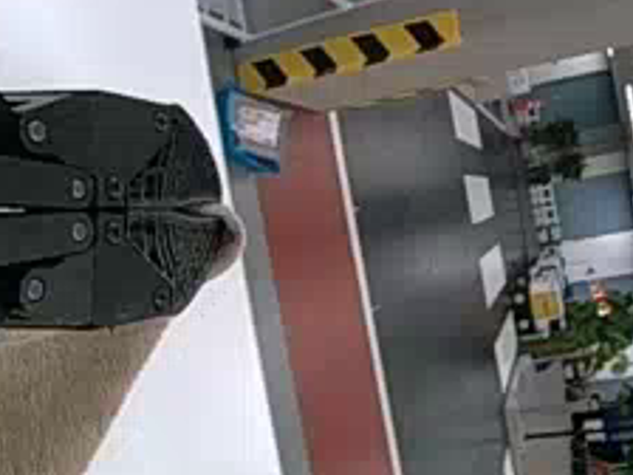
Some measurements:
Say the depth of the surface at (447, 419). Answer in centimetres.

416.7 centimetres.

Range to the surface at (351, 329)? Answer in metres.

2.868 metres.

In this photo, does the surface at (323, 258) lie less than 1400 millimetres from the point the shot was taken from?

No.

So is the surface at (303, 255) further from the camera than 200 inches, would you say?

No.

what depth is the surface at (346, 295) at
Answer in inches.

112.7 inches.

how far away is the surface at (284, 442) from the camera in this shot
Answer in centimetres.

211.5 centimetres.

